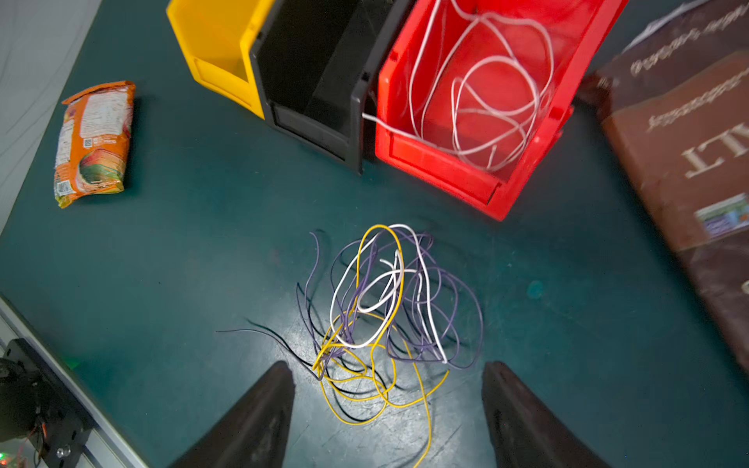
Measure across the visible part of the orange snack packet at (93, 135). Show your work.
Actual span ≈ 15.7 cm
Edge pixels: (87, 194), (100, 84)
Apparent span = √((100 - 87)² + (194 - 84)²) = 111 px
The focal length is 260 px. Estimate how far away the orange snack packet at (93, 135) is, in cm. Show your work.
Distance = focal length × actual span / apparent span = 260 × 15.7 / 111 = 36.8 cm
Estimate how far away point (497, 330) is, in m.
0.221
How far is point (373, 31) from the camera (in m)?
0.289
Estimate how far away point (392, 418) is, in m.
0.232
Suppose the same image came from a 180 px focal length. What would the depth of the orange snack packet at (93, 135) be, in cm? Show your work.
Distance = focal length × actual span / apparent span = 180 × 15.7 / 111 = 25.5 cm
